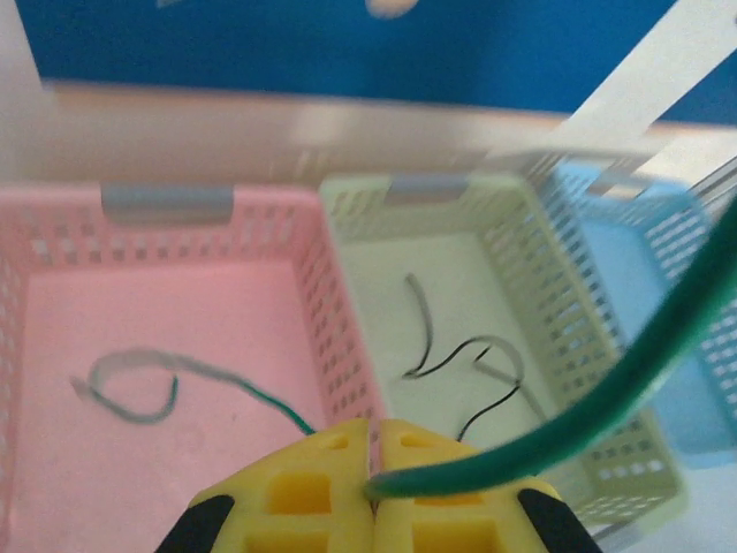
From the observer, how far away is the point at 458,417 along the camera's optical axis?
0.372m

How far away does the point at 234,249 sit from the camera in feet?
1.155

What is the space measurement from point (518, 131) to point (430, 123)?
0.102 meters

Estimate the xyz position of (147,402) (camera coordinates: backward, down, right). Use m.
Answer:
(-0.299, 0.084, -0.147)

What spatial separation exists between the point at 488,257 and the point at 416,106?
0.600ft

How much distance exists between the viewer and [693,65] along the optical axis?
41.0 cm

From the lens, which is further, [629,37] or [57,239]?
[629,37]

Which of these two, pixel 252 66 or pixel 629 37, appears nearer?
pixel 252 66

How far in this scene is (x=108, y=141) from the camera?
294 millimetres

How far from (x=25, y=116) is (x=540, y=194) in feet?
1.416

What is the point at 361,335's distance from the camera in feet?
0.939

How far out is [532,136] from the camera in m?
0.437

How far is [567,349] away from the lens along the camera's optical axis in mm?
397

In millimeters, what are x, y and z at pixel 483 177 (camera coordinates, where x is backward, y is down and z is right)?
(-405, -88, 102)

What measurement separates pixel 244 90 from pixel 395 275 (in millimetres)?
204

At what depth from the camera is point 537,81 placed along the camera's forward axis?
1.205 feet

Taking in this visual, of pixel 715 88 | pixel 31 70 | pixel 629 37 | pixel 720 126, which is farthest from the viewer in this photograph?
pixel 720 126

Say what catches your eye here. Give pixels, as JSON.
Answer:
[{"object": "green cable", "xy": [599, 392]}]
